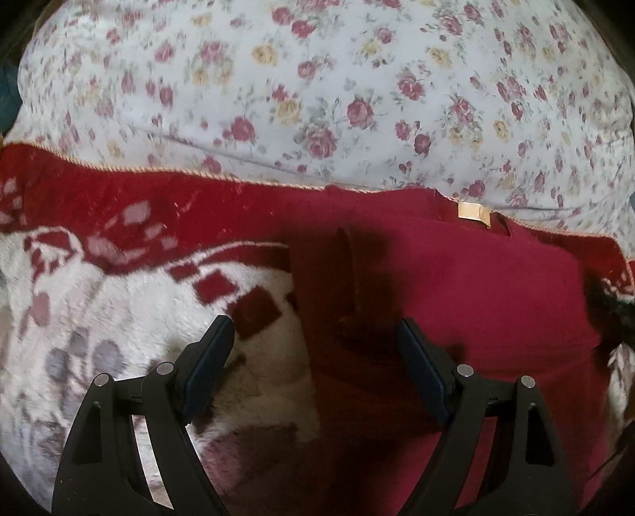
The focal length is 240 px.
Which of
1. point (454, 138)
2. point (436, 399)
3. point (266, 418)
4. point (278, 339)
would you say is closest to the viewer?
point (436, 399)

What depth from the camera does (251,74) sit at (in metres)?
0.17

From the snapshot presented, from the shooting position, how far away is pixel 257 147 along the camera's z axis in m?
0.21

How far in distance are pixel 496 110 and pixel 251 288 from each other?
0.998 ft

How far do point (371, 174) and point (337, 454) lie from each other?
0.746ft

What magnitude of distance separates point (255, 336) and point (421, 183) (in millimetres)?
215

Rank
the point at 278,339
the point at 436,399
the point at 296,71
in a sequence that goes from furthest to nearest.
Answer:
1. the point at 296,71
2. the point at 278,339
3. the point at 436,399

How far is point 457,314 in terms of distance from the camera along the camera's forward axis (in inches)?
4.92

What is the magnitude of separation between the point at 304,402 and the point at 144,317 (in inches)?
4.15

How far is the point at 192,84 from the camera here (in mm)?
171

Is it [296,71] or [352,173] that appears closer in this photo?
[296,71]

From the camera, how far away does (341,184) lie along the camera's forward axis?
234 mm

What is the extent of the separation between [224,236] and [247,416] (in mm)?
124

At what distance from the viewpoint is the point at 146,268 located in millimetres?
143

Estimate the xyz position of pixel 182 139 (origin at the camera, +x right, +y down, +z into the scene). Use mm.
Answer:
(-133, -122, 201)

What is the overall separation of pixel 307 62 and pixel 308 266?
0.18 m

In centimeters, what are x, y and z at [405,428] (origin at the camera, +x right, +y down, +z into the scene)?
(4.3, 8.0, 9.0)

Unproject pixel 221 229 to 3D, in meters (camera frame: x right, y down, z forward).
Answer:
(-0.071, -0.023, 0.177)

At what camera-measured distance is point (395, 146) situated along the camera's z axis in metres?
0.21

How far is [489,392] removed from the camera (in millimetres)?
60

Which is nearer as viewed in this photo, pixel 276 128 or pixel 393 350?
pixel 393 350

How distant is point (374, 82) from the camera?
176 millimetres

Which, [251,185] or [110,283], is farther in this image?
[251,185]
